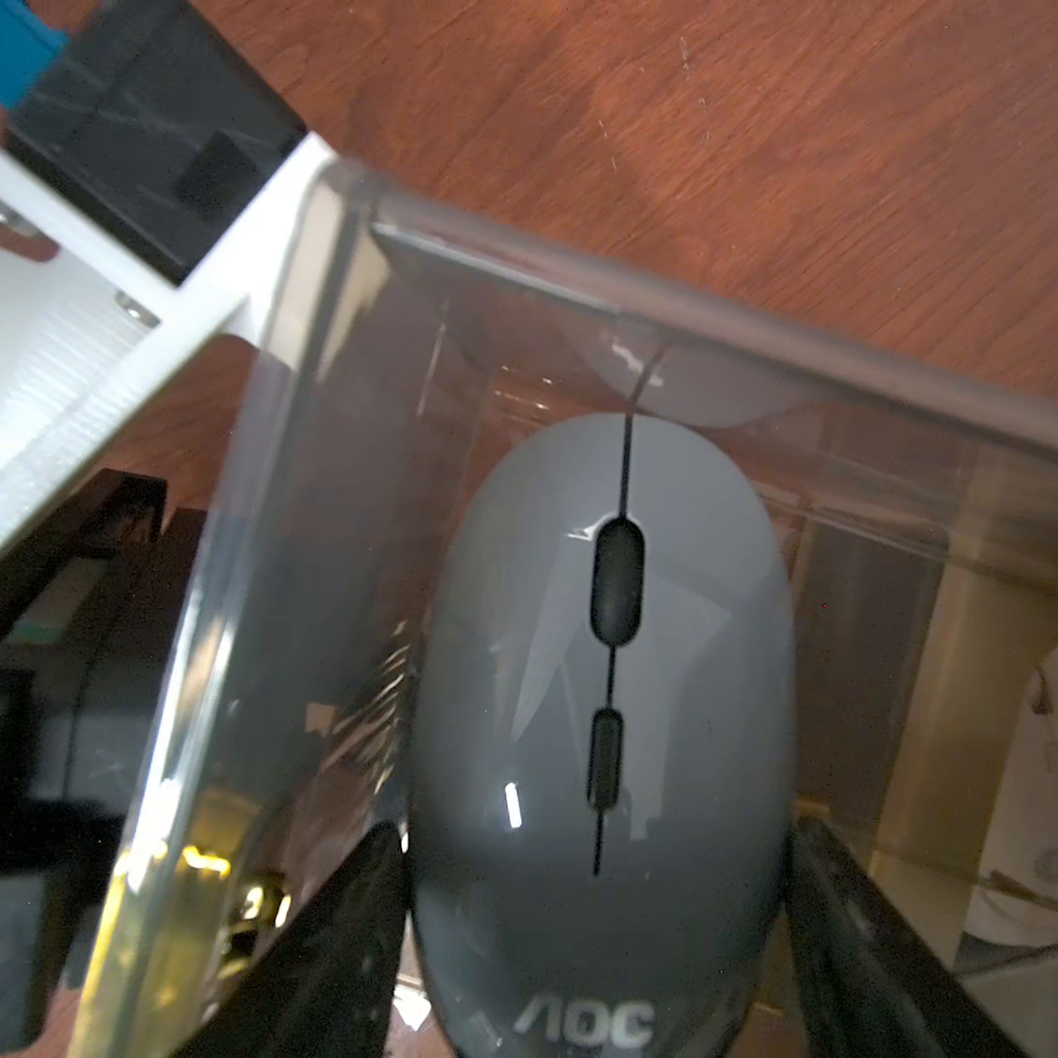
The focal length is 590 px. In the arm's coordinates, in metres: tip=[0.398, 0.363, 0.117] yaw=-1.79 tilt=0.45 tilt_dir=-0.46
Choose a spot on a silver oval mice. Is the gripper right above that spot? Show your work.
Silver oval mice: at (597, 817)
Going straight down, the gripper lands at: (610, 860)
Gap right in the image ≈ -0.003 m
Gap up in the image ≈ 0.016 m
Image right, in the arm's axes = (cos(yaw), sin(yaw)) = (cos(-1.79), sin(-1.79)) = (-0.217, -0.976)
Image up, in the arm's axes = (-sin(yaw), cos(yaw)) = (0.976, -0.217)
Move = gap right × image right + gap up × image up = -0.003 × (-0.217, -0.976) + 0.016 × (0.976, -0.217) = (0.016, -0.001) m
Target = tip + move = (0.398, 0.363) + (0.016, -0.001) = (0.414, 0.362) m
Distance to move = √(0.016² + (-0.001)²) = 0.016 m
Lined up (within 0.02 m)? 0.016 < 0.02, so yes
